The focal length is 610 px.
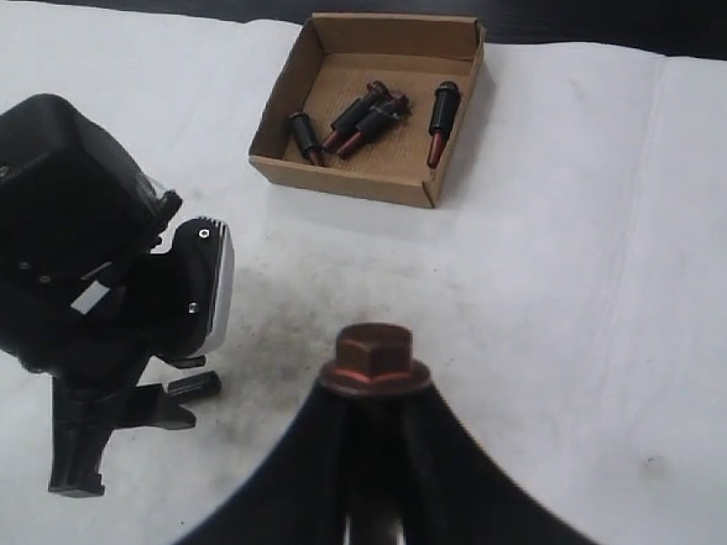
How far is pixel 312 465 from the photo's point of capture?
3.30 inches

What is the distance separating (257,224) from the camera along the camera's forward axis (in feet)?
1.657

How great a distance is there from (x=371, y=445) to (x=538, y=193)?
0.371m

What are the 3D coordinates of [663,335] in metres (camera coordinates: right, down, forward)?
(0.188, 0.039, 0.381)

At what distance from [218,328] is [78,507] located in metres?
0.240

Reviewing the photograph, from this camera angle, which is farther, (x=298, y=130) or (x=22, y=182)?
(x=298, y=130)

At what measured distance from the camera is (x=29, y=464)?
47.8 cm

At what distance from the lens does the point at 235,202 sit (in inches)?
20.48

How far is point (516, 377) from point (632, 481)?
0.087 m

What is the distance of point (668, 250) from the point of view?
0.400 m

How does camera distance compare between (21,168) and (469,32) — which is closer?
(21,168)

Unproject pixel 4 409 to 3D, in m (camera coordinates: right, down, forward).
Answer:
(-0.291, 0.111, 0.505)

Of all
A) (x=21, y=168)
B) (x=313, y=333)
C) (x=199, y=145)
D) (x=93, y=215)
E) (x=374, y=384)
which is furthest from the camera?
(x=199, y=145)

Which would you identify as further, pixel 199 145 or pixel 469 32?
pixel 199 145

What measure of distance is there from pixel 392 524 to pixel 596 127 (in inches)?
16.09

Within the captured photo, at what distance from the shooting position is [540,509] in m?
0.074

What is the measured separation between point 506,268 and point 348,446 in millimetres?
342

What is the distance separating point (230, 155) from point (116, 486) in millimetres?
282

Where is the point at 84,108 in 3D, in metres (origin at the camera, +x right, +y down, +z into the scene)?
(-0.285, -0.169, 0.624)

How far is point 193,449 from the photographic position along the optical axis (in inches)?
17.45

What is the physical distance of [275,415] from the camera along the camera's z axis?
435 mm

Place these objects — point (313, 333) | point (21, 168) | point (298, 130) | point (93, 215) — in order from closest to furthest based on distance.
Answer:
point (21, 168), point (93, 215), point (313, 333), point (298, 130)

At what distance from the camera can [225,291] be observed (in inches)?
12.42
